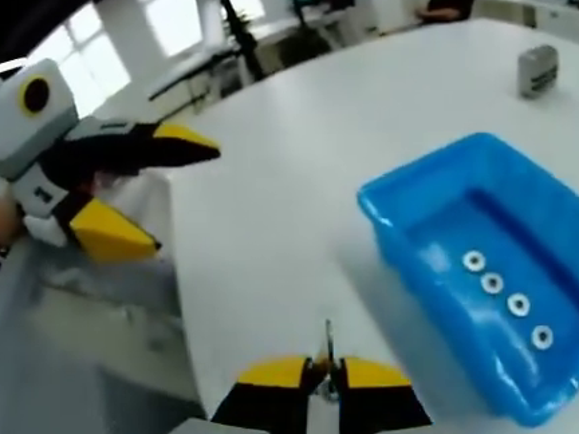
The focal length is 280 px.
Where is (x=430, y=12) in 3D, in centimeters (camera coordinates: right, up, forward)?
(91.9, 141.7, 139.3)

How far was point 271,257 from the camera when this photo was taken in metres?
0.239

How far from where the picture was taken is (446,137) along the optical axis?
0.883ft

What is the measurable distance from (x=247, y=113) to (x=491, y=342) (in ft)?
1.694

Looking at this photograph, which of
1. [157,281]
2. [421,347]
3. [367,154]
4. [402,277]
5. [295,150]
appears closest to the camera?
[421,347]

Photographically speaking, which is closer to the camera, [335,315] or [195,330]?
[335,315]

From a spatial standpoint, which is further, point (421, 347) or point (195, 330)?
point (195, 330)

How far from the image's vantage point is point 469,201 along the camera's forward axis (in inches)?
7.73

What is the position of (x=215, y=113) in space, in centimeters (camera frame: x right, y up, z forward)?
(-17.3, 23.4, 60.2)

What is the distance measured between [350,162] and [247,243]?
136 millimetres

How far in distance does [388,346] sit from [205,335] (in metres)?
0.137

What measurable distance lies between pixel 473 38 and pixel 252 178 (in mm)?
687

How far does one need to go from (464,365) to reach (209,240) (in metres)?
0.248

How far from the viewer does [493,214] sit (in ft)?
0.587

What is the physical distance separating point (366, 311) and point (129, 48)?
14.027 ft

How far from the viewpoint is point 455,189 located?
0.194 m

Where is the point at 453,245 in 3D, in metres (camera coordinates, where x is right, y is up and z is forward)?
(0.116, -0.021, 0.178)

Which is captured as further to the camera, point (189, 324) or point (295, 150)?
point (295, 150)

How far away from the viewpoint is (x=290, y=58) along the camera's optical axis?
7.627 feet

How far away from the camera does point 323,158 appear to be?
0.315 m

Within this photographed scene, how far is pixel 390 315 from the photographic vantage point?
16.6 cm

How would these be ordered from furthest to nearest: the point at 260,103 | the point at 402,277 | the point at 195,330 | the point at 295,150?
the point at 260,103 > the point at 295,150 > the point at 195,330 > the point at 402,277

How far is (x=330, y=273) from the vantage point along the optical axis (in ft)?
0.676
